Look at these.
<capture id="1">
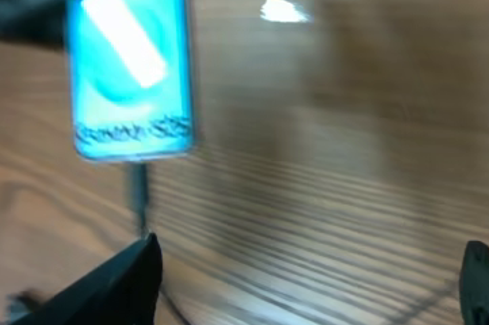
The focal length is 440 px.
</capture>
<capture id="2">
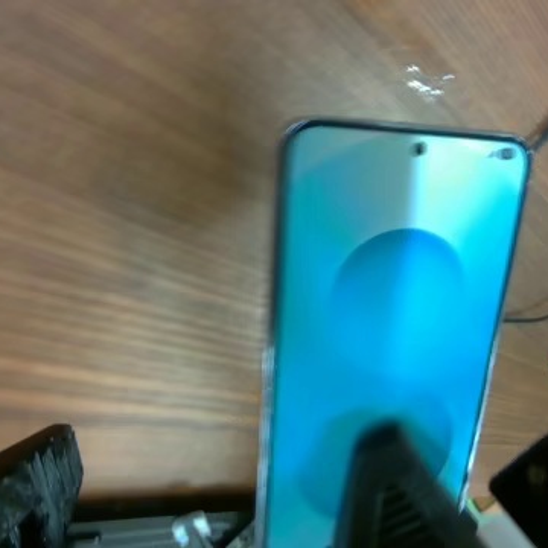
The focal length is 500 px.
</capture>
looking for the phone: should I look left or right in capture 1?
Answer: left
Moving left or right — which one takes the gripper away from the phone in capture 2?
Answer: left
